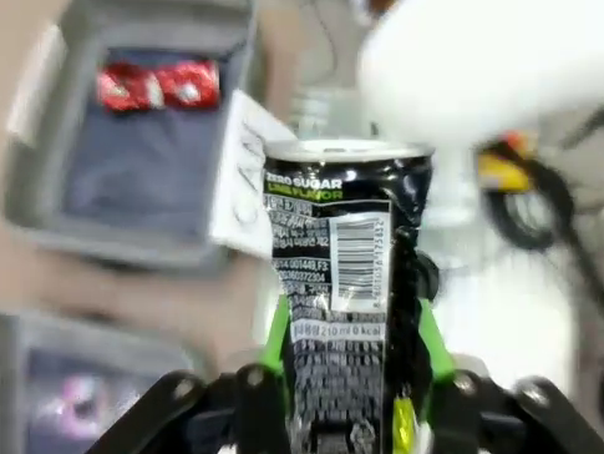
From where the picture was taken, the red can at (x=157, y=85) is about 0.460 meters away.
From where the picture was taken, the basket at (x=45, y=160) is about 0.439 meters away.
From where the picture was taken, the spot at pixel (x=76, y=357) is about 0.424 meters away.
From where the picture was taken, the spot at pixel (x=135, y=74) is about 0.458 meters away.
